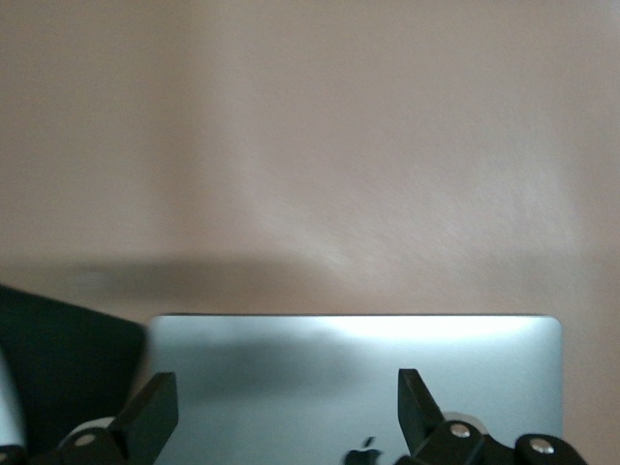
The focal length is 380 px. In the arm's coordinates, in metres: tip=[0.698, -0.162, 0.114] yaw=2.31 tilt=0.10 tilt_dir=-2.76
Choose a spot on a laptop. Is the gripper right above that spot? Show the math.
Laptop: pixel (297, 389)
Spot straight below the gripper: (294, 322)
Error right in the image ≈ 0.002 m
Error up in the image ≈ -0.049 m
Image right, in the arm's axes = (cos(yaw), sin(yaw)) = (cos(2.31), sin(2.31)) = (-0.674, 0.739)
Image up, in the arm's axes = (-sin(yaw), cos(yaw)) = (-0.739, -0.674)
Move = error right · image right + error up · image up = 0.002 · (-0.674, 0.739) + (-0.049) · (-0.739, -0.674) = (0.035, 0.035) m
New position = tip + move = (0.698, -0.162) + (0.035, 0.035) = (0.733, -0.127) m
Length of the move = √(0.035² + 0.035²) = 0.049 m
Lined up (within 0.02 m)? 0.049 ≥ 0.02, so no
